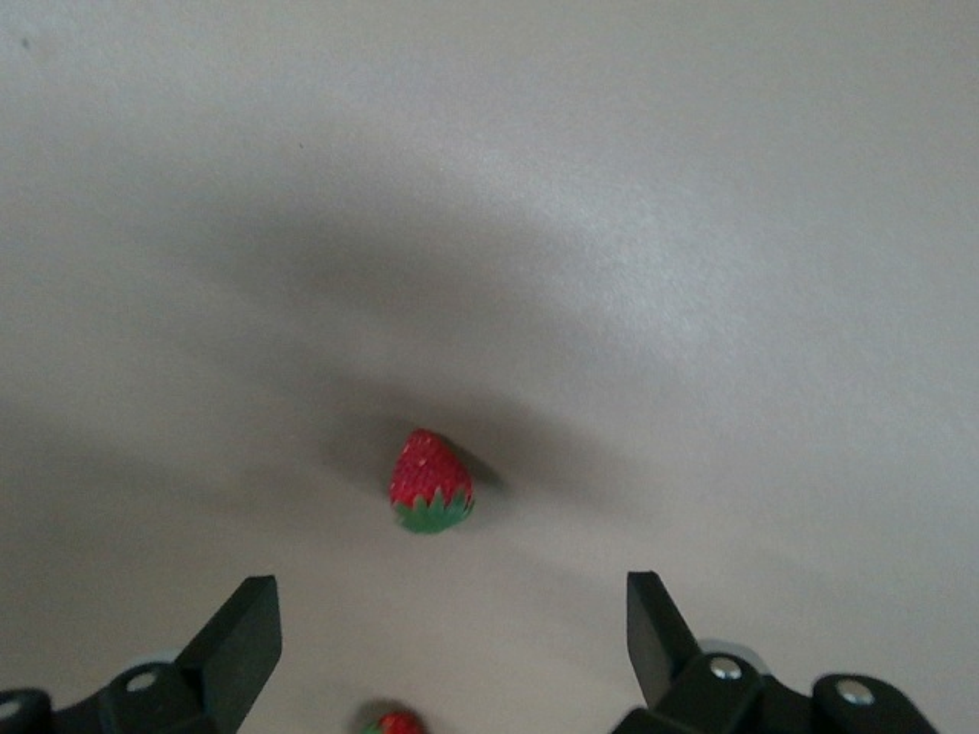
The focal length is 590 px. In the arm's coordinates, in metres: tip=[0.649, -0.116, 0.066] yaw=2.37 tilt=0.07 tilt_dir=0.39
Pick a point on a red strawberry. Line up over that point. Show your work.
Red strawberry: pixel (430, 482)
Going straight down, the gripper lands at: (464, 518)
Error right in the image ≈ -0.012 m
Error up in the image ≈ 0.014 m
Image right, in the arm's axes = (cos(yaw), sin(yaw)) = (cos(2.37), sin(2.37)) = (-0.717, 0.697)
Image up, in the arm's axes = (-sin(yaw), cos(yaw)) = (-0.697, -0.717)
Move = error right · image right + error up · image up = -0.012 · (-0.717, 0.697) + 0.014 · (-0.697, -0.717) = (-0.001, -0.018) m
Goal = tip + move = (0.649, -0.116) + (-0.001, -0.018) = (0.648, -0.134) m
Length of the move = √((-0.001)² + (-0.018)²) = 0.018 m
Lined up to begin with (within 0.02 m)? 0.018 < 0.02, so yes
